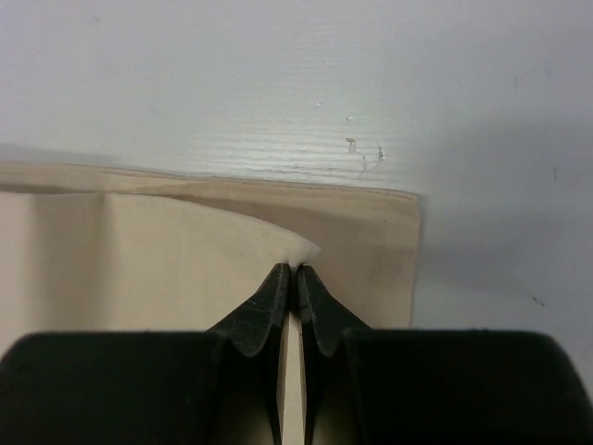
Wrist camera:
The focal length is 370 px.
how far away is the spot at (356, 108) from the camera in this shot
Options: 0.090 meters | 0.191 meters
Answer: 0.191 meters
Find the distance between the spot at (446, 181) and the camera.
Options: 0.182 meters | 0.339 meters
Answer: 0.182 meters
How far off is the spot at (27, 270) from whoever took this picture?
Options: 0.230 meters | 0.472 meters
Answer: 0.230 meters
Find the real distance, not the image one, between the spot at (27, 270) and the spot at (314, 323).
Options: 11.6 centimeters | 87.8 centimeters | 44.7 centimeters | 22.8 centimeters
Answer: 22.8 centimeters
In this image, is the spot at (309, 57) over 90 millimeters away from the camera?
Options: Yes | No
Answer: Yes
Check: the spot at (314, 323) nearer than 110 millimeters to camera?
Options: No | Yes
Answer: Yes
